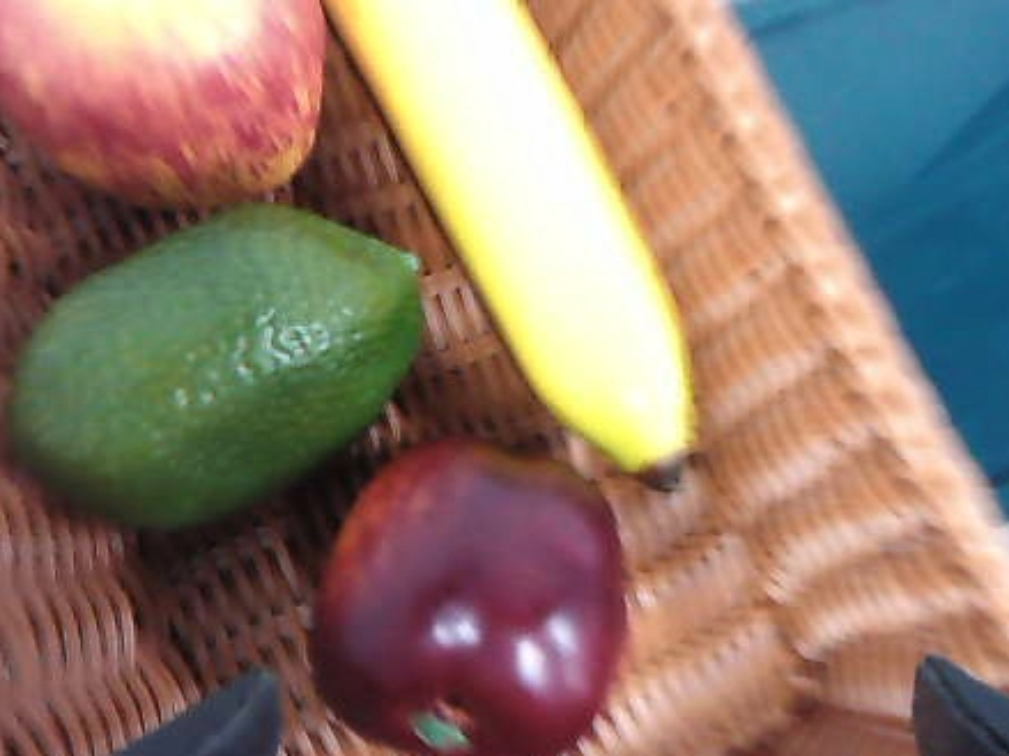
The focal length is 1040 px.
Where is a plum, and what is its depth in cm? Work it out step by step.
Location: (472, 605)
Edges: (328, 565), (623, 645)
Size in the image = sqrt((623 - 328)^2 + (645 - 565)^2) = 306 px
Physical size: about 5.9 cm
Depth = focal length * physical size / size in the image = 1040 * 5.9 / 306 = 20.1 cm
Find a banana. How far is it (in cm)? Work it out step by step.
Location: (504, 166)
Edges: (429, 204), (586, 120)
Size in the image = sqrt((586 - 429)^2 + (204 - 120)^2) = 178 px
Physical size: about 4.0 cm
Depth = focal length * physical size / size in the image = 1040 * 4.0 / 178 = 23.4 cm
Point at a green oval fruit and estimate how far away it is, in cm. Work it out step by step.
Location: (219, 361)
Edges: (29, 465), (417, 259)
Size in the image = sqrt((417 - 29)^2 + (465 - 259)^2) = 439 px
Physical size: about 8.7 cm
Depth = focal length * physical size / size in the image = 1040 * 8.7 / 439 = 20.6 cm
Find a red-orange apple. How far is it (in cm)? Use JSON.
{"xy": [136, 28], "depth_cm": 19.6}
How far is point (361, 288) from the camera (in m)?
0.212
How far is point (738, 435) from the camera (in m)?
0.249
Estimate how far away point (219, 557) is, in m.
0.239
